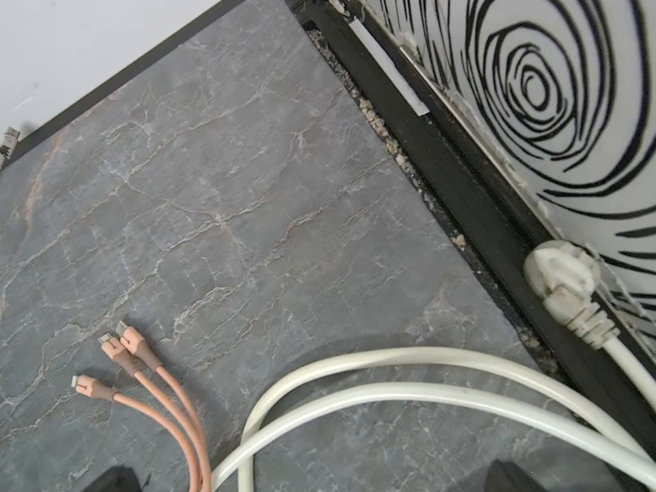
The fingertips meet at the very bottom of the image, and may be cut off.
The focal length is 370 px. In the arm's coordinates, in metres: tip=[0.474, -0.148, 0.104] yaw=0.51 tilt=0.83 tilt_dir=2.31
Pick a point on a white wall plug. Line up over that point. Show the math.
White wall plug: at (562, 279)
Where the gripper would land: (352, 446)
Gap right in the picture ≈ 0.107 m
Gap up in the picture ≈ 0.073 m
Picture right, in the arm's axes = (cos(yaw), sin(yaw)) = (cos(0.51), sin(0.51)) = (0.873, 0.488)
Picture up, in the arm's axes = (-sin(yaw), cos(yaw)) = (-0.488, 0.873)
Move = gap right × picture right + gap up × picture up = 0.107 × (0.873, 0.488) + 0.073 × (-0.488, 0.873) = (0.058, 0.116) m
Target = tip + move = (0.474, -0.148) + (0.058, 0.116) = (0.532, -0.032) m
Length of the move = √(0.058² + 0.116²) = 0.130 m
Lined up before the move (within 0.02 m)? 0.130 ≥ 0.02, so no
